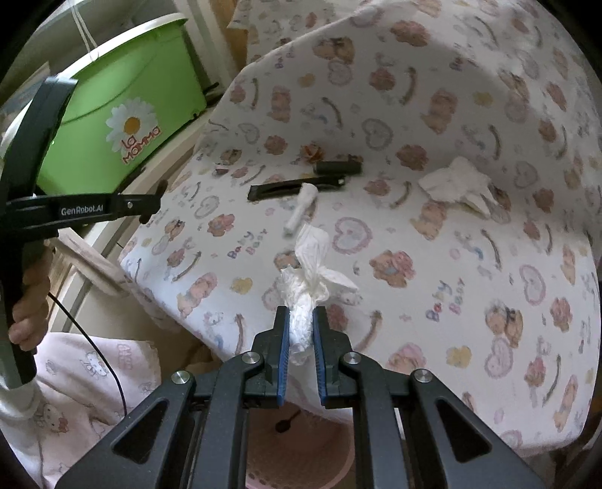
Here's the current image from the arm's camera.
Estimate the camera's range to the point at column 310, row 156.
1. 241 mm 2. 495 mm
1. 241 mm
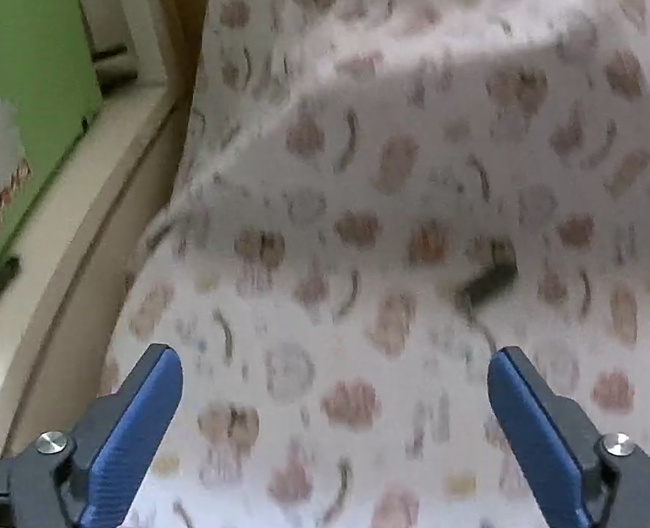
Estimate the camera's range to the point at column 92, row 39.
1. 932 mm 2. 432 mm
2. 432 mm
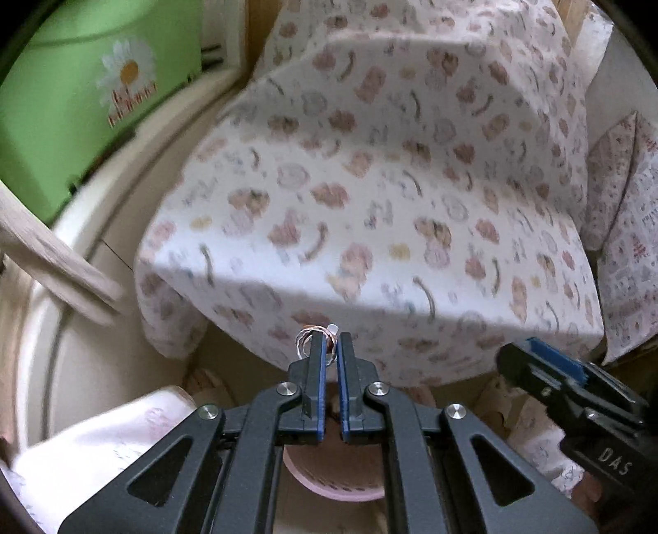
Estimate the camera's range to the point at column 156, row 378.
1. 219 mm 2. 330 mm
2. 330 mm
